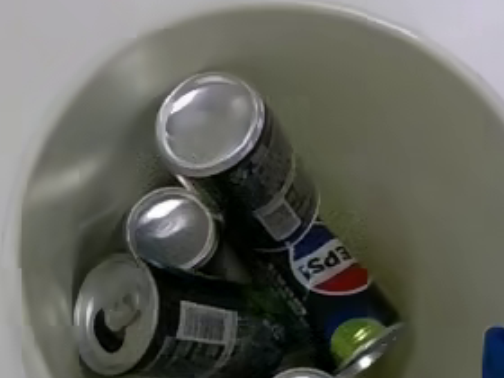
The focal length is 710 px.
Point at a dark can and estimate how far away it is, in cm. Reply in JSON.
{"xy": [222, 135], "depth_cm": 31.7}
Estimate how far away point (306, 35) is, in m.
0.321
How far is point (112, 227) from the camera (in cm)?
35.3
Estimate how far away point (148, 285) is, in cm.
29.3
